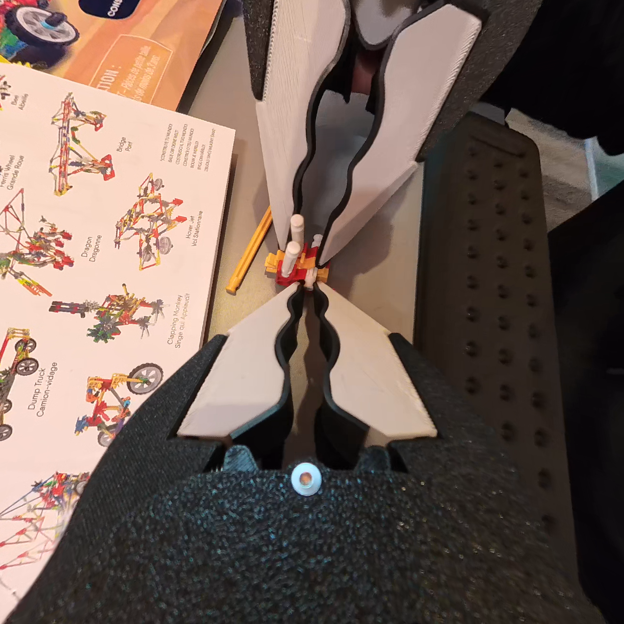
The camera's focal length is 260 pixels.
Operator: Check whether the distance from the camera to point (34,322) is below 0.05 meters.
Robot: no
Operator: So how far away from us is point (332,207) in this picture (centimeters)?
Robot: 18 centimeters
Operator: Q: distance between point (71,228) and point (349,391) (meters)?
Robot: 0.15 meters
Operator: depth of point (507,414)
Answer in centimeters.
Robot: 15 centimeters
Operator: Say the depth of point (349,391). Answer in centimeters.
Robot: 7 centimeters
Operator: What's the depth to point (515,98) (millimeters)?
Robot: 229 millimeters
